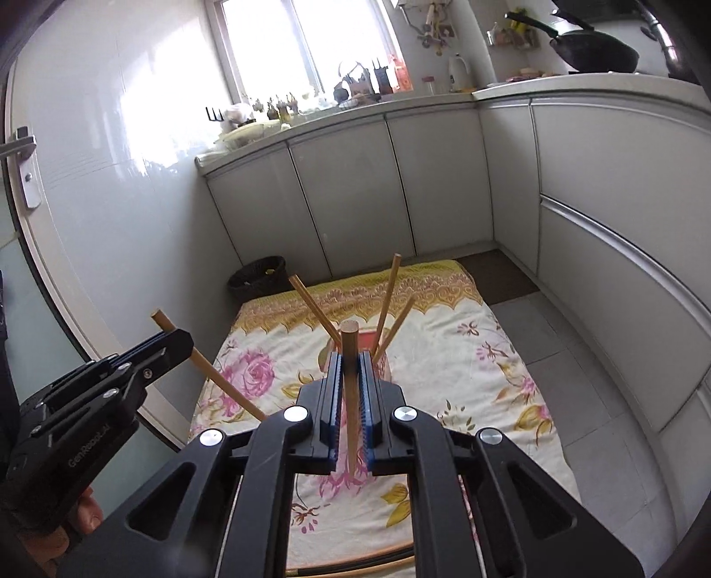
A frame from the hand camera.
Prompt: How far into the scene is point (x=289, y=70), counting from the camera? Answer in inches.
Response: 50.0

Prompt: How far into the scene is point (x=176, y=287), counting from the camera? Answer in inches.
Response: 29.7

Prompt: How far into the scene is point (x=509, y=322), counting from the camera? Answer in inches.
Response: 33.6

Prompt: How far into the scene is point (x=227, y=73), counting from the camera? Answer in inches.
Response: 48.1

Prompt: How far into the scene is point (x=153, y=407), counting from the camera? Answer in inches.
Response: 17.0

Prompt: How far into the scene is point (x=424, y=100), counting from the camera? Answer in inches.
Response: 33.7

